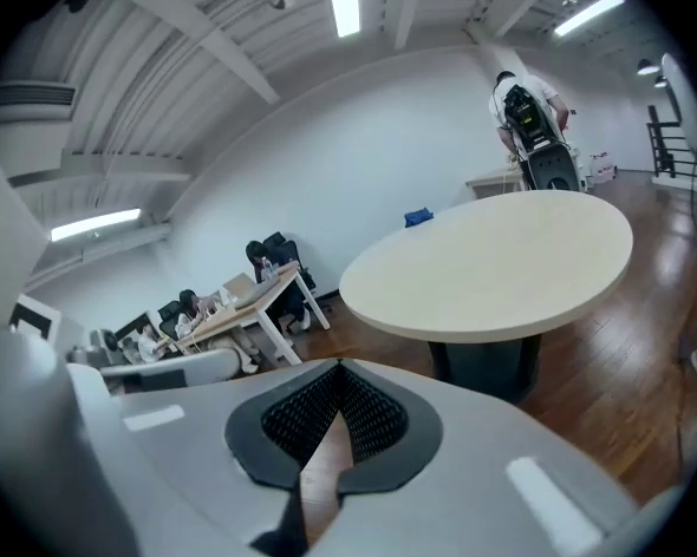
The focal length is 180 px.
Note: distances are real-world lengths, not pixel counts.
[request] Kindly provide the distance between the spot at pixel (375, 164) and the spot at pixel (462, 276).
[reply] 1846 mm.
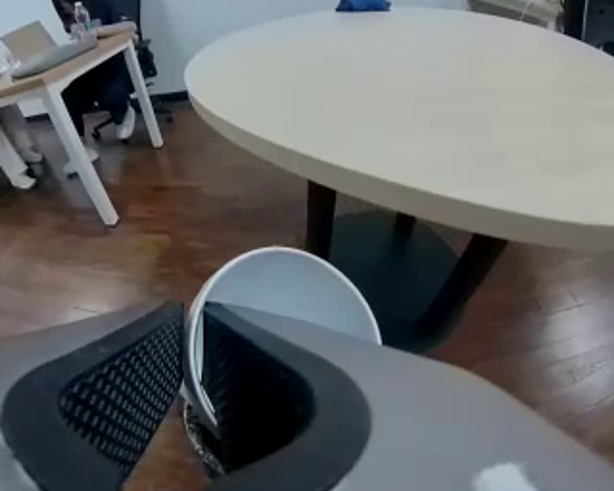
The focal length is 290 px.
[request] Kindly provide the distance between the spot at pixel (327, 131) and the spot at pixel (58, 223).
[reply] 1471 mm.
